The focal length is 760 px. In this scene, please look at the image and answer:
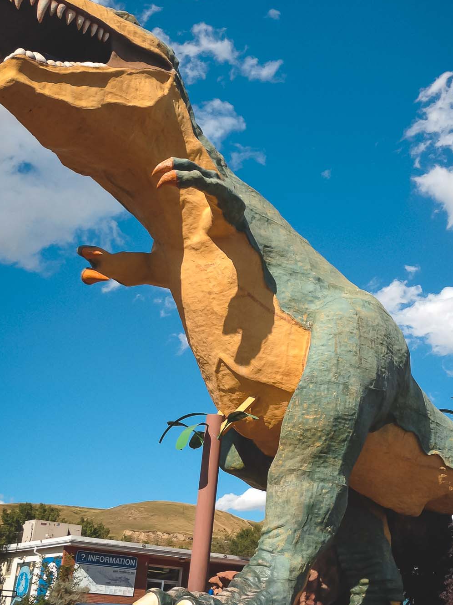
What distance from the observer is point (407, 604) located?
645 inches

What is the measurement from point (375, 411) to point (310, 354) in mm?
1386

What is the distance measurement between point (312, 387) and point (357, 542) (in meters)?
4.26

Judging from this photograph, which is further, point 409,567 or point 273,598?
point 409,567

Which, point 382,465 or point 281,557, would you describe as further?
point 382,465

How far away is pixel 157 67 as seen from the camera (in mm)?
10177

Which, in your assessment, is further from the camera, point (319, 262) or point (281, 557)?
point (319, 262)

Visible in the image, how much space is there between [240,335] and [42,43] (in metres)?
4.67

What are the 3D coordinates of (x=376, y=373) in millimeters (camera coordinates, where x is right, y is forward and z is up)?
(2162, 10934, -1018)

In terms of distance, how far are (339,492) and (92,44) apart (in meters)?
6.86

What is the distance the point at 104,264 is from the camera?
1167cm

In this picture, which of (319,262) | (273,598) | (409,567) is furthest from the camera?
(409,567)

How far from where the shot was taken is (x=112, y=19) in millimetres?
9891

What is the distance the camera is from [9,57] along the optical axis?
9.09 meters

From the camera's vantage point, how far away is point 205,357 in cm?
1127

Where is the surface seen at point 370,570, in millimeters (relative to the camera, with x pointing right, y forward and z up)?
(2499, 12988, -4634)

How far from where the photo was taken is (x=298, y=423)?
10.4 meters

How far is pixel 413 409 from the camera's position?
12395 mm

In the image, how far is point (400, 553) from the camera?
16.1 metres

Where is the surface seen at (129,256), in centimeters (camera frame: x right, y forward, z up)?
(-148, 1177, 70)

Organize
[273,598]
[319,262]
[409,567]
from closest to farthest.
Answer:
[273,598]
[319,262]
[409,567]

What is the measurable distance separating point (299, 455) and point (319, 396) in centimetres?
85

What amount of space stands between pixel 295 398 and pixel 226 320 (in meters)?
1.46
